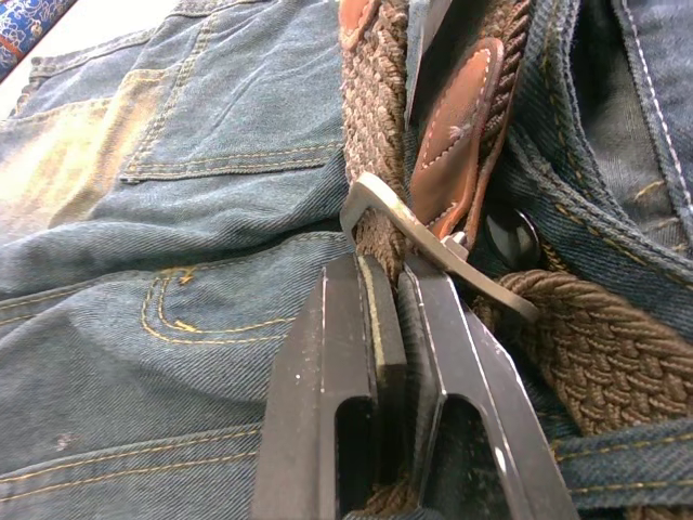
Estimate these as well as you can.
(1) Find the distance between pixel x=82, y=263 and the camera. (Unit: cm)
Solution: 18.6
(2) Which is further off, pixel x=299, y=436 or pixel x=69, y=334?
Solution: pixel x=69, y=334
(3) Which is at a greater distance from the camera, pixel x=199, y=421 or pixel x=108, y=104?
Solution: pixel x=108, y=104
(4) I want to know how far pixel x=598, y=96 is from the camera. (Unit: cm)
Solution: 13.6
(5) how far away is pixel x=64, y=232 from the camera in this shot
(Unit: cm)
Solution: 19.1
(6) Estimate the real-world distance between pixel x=199, y=421 and pixel x=69, y=334. (Unit: cm)
Solution: 7.0
